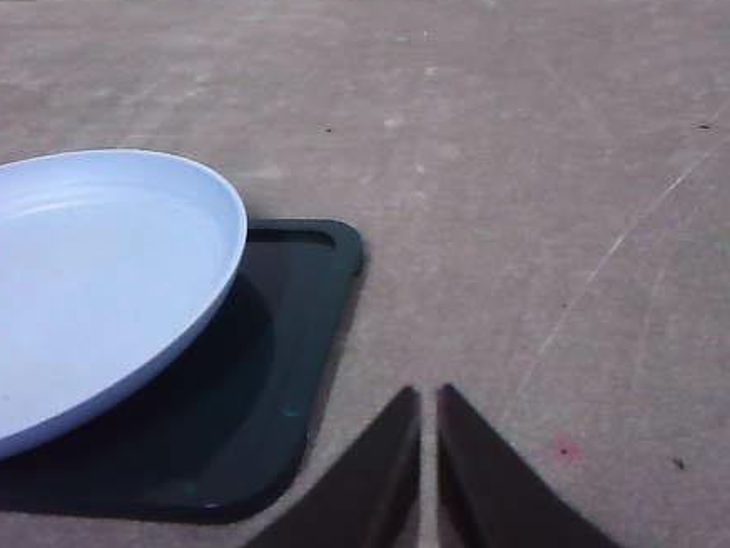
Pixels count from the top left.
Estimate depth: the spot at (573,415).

10.5 inches

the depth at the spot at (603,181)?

15.3 inches

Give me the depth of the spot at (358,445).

4.0 inches

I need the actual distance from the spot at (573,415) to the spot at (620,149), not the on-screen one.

8.0 inches

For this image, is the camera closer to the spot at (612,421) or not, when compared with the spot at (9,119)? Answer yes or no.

yes

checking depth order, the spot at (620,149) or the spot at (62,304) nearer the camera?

the spot at (62,304)

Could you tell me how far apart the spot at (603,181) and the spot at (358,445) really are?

12.7 inches

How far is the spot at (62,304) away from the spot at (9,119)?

9.6 inches

